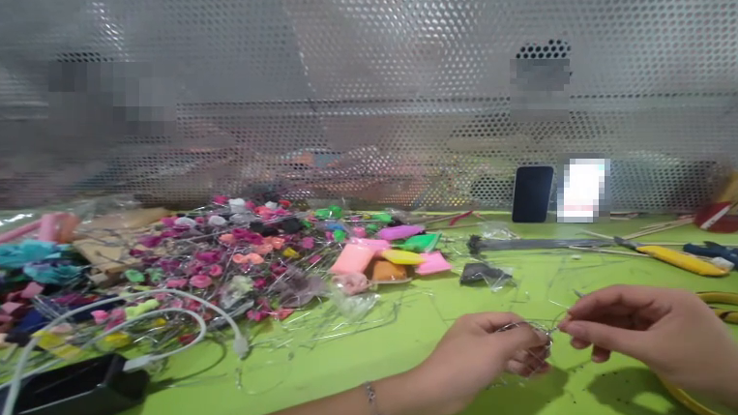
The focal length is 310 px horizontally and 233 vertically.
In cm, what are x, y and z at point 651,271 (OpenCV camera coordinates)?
(41.9, 11.7, 35.9)

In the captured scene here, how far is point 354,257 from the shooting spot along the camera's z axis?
472 mm

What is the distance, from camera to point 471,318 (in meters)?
0.246

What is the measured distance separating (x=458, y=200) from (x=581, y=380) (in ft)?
1.869

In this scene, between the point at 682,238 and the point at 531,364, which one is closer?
the point at 531,364

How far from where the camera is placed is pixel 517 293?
369 mm

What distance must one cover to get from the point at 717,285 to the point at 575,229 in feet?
0.823

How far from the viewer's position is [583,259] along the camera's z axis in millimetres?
422

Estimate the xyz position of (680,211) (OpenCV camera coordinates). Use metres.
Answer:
(0.660, -0.005, 0.529)

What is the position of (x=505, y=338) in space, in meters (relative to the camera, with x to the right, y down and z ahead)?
(0.102, 0.134, 0.201)

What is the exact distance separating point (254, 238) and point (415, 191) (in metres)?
0.471

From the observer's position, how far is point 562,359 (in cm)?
24.1

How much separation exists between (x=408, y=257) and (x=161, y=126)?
1.287 m

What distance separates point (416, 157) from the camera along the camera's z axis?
3.424 ft

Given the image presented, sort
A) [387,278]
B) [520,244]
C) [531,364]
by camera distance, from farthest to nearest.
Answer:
[520,244] > [387,278] > [531,364]

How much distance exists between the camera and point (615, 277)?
363 mm

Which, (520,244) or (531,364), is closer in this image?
(531,364)

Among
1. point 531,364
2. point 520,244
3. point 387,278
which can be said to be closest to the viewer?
point 531,364

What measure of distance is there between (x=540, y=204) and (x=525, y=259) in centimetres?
18.9

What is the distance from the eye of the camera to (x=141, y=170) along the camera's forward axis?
3.101 ft

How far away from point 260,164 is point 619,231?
3.187 ft

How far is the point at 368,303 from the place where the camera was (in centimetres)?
39.0
